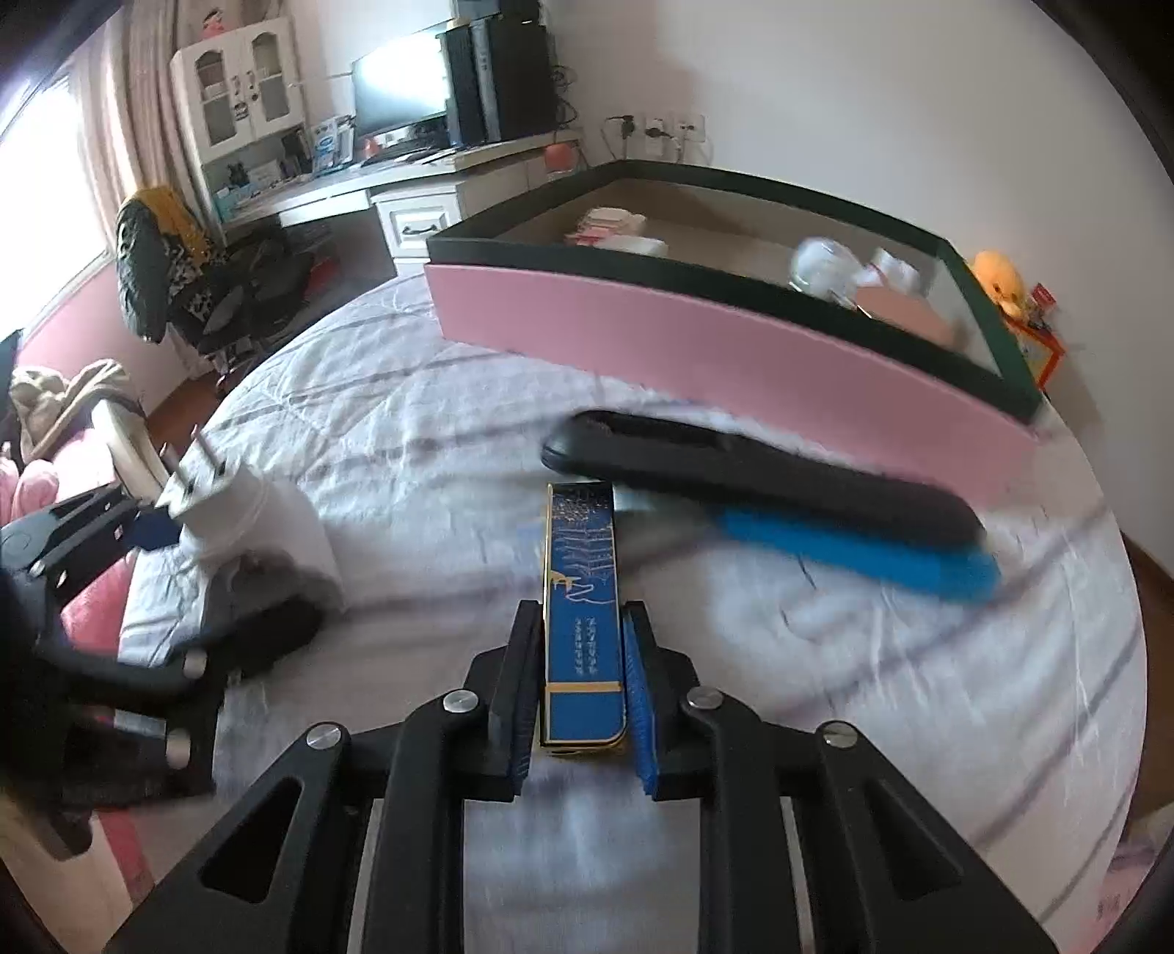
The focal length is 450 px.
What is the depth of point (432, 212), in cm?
84.1
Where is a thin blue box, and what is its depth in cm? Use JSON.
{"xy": [584, 588], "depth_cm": 11.7}
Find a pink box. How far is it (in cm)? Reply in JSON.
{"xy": [698, 346], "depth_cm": 15.9}
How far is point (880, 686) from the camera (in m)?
0.10
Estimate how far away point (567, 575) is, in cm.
11.9
